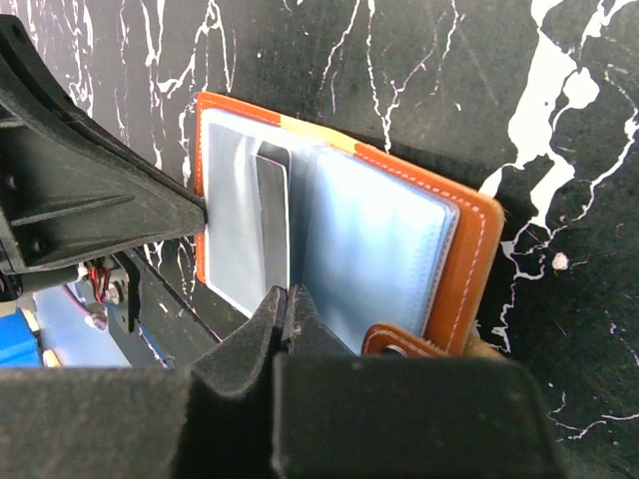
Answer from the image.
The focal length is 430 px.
How much farther than the point at (x=487, y=353) is the point at (x=110, y=72) from the camera, in mm?
150mm
Which is nearer to the camera, would you say: the point at (x=279, y=276) or the point at (x=200, y=253)?
The point at (x=279, y=276)
What's the camera's distance to the point at (x=630, y=255), in mm?
105mm
Could you estimate how far the point at (x=333, y=152) is from the camera, in mm?
148mm
